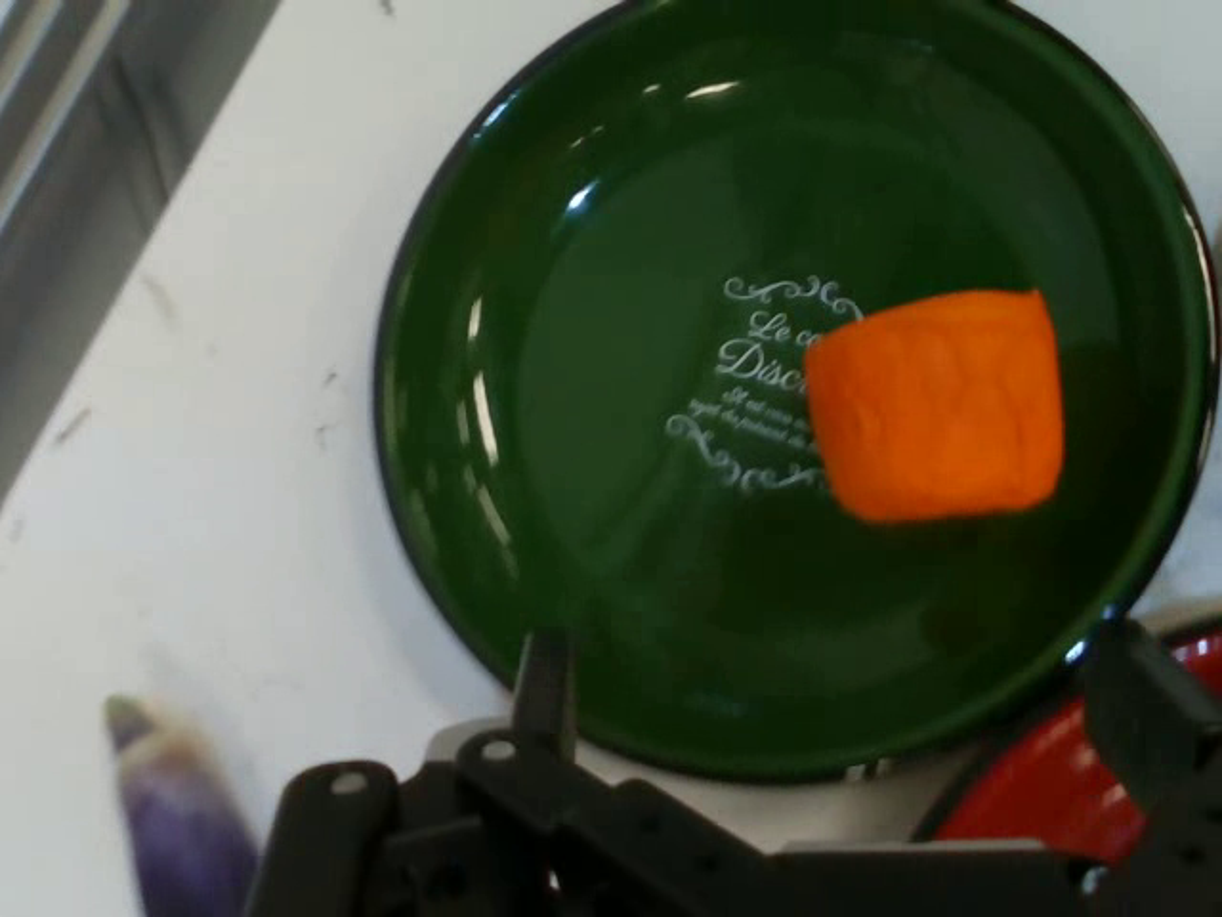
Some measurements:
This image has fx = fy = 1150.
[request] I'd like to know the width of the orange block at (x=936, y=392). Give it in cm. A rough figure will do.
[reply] approx. 6 cm
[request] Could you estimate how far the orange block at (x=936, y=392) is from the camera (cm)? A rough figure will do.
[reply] approx. 27 cm
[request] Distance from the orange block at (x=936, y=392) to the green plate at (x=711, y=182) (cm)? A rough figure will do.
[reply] approx. 12 cm
